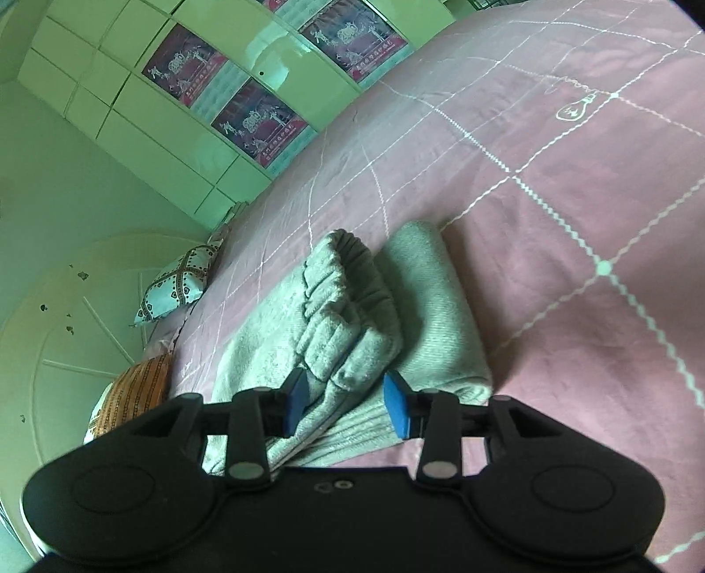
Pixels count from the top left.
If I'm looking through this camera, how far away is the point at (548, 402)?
0.140 meters
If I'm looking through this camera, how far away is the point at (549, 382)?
0.145 meters
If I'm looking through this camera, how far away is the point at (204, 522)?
0.041 meters
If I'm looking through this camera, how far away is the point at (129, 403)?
0.695 meters
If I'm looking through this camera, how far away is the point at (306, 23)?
1.300 meters
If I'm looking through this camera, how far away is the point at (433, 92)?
0.543 meters
